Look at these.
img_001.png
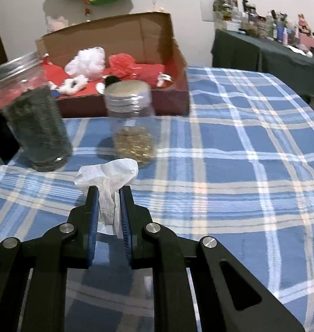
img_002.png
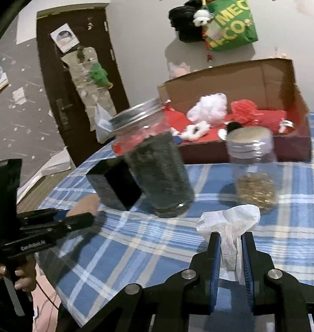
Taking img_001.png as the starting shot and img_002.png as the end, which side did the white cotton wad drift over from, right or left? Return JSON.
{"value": "left"}
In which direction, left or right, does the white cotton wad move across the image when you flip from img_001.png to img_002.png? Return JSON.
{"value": "right"}
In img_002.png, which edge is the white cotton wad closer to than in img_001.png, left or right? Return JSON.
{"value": "right"}
